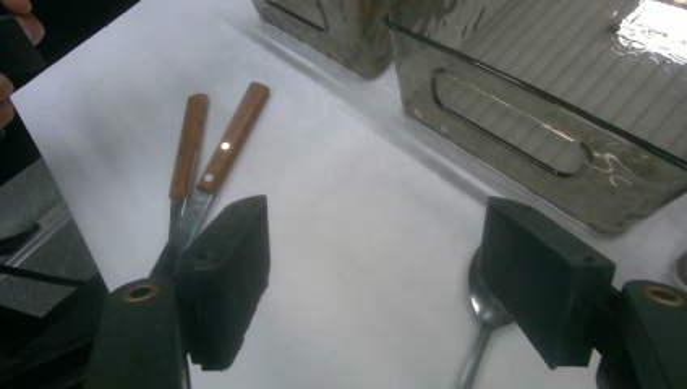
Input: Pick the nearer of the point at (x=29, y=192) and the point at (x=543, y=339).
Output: The point at (x=543, y=339)
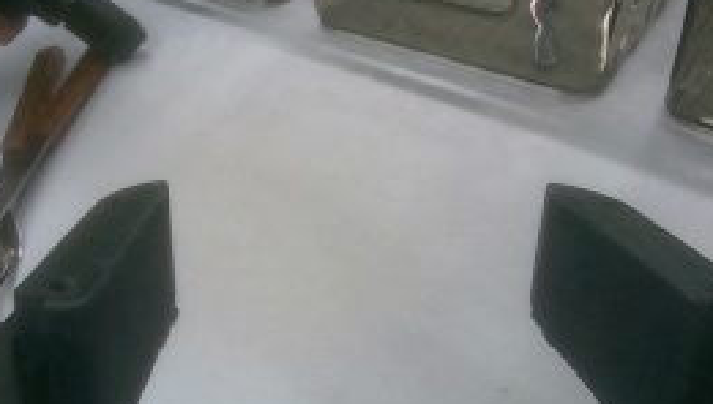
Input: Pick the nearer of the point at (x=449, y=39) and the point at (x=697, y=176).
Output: The point at (x=697, y=176)
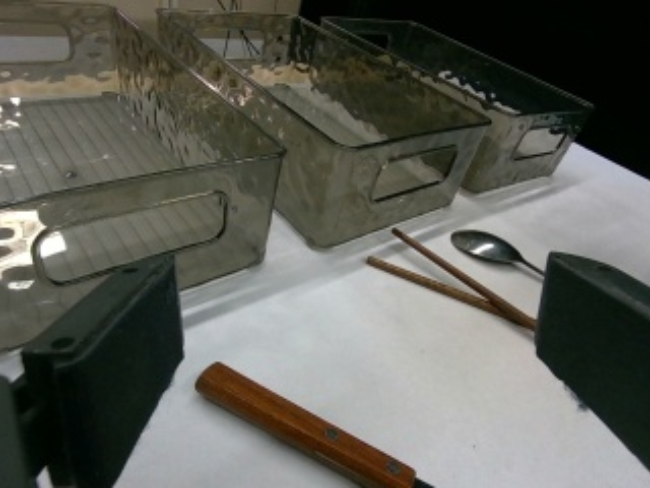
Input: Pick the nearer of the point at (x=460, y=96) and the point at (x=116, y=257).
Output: The point at (x=116, y=257)
